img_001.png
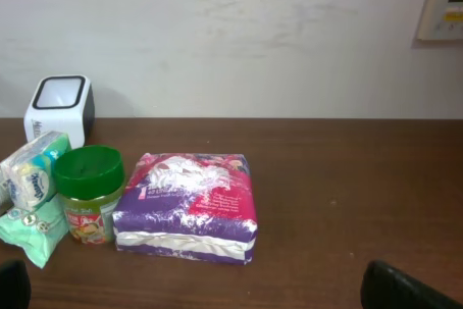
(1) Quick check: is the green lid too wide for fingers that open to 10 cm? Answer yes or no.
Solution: No.
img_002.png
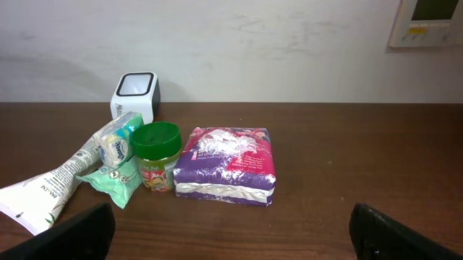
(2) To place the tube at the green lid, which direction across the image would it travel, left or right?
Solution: Right.
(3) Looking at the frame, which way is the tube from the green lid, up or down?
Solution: Down.
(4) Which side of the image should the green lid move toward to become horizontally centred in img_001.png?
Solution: Right.
